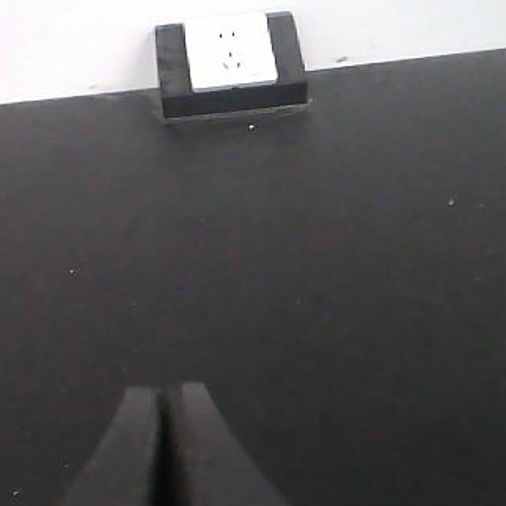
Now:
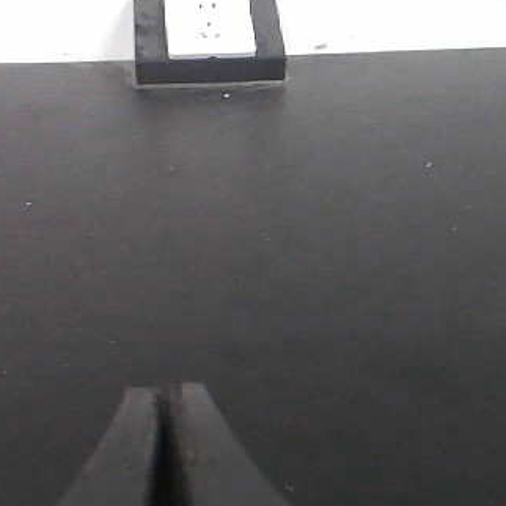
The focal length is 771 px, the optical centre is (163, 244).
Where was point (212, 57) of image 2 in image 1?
[235, 87]
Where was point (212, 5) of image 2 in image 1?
[232, 34]
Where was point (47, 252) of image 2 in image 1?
[90, 322]
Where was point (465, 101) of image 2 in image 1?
[487, 117]
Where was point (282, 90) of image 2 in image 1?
[305, 114]
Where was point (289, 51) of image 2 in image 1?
[310, 67]
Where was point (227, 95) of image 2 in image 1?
[251, 125]
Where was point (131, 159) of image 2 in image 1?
[162, 208]
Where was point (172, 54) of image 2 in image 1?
[195, 87]
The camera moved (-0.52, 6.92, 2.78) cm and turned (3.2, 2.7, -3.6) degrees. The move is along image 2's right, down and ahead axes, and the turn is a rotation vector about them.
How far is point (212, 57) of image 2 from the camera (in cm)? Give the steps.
Match in image 1: (235, 87)
Lens distortion: small
Without the rotation = (235, 87) rotated by (-3.2, -2.7, 3.6) degrees = (206, 135)
Disparity in y = 135 - 57 = 78 px
Pixels from centre = 135 - 244 = -109 px
Depth = (focal length * move down - pixels from centre * move ahead) / disparity = (771 * 6.92 - (-109) * 2.78) / 78 = (5335.32 - (-303.02)) / 78 = 5638.34 / 78 = 72.3 cm
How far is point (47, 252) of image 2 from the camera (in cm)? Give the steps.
Match in image 1: (90, 322)
Lens distortion: small
Without the rotation = (90, 322) rotated by (-3.2, -2.7, 3.6) degrees = (46, 360)
Disparity in y = 360 - 252 = 108 px
Pixels from centre = 360 - 244 = 116 px
Depth = (focal length * move down - pixels from centre * move ahead) / disparity = (771 * 6.92 - 116 * 2.78) / 108 = (5335.32 - 322.48) / 108 = 5012.84 / 108 = 46.4 cm
